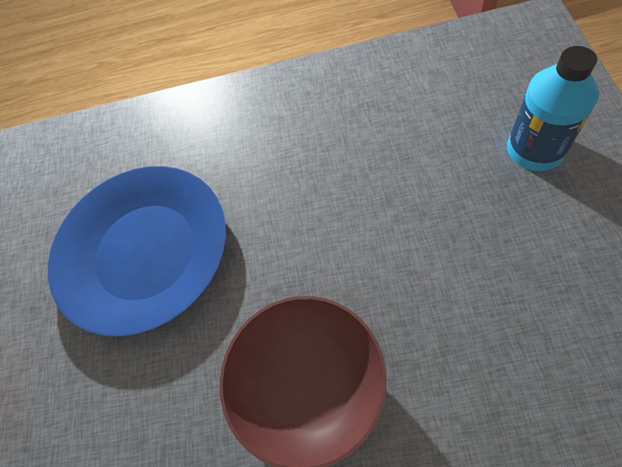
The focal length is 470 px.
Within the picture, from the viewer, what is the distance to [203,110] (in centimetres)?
63.3

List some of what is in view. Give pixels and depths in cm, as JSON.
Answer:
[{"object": "plate", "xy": [136, 251], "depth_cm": 54.6}, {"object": "bottle", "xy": [554, 110], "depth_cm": 44.1}, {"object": "bowl", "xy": [302, 383], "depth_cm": 45.3}]

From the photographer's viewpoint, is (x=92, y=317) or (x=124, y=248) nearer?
(x=92, y=317)

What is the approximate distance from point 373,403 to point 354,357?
5.0 centimetres

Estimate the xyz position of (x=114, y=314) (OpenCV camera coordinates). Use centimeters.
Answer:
(-21.2, 8.7, 50.6)

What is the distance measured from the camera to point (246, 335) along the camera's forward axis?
17.63 inches

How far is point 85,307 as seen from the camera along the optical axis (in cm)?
51.0

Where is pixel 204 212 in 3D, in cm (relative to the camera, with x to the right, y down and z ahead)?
(-12.3, -2.4, 54.4)

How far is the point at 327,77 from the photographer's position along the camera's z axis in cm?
62.7

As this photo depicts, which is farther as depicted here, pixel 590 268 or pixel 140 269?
pixel 140 269

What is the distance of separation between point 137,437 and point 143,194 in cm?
27.5

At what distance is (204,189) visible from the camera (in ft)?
1.80

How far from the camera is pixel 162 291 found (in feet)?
1.70

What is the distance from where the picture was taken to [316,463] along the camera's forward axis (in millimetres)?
387

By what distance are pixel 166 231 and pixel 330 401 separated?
27.1 centimetres

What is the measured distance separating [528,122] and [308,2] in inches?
56.86

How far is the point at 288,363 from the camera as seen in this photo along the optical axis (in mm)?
464

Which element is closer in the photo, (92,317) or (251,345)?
(251,345)
